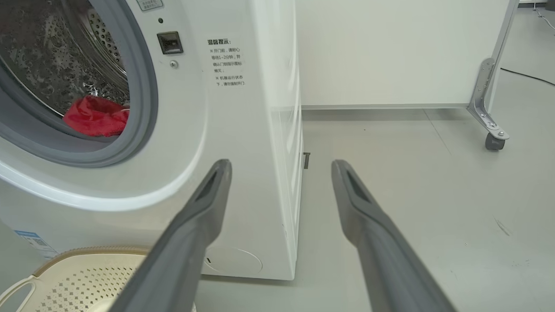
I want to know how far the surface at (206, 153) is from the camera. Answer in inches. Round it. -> 12 in, roughly.
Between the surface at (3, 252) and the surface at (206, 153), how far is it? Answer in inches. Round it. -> approx 29 in
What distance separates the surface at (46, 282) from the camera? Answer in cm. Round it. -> Looks like 42 cm.
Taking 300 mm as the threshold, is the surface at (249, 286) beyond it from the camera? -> yes
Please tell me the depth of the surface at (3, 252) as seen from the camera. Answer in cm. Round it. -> Roughly 62 cm from the viewpoint.
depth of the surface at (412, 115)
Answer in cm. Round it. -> About 95 cm.
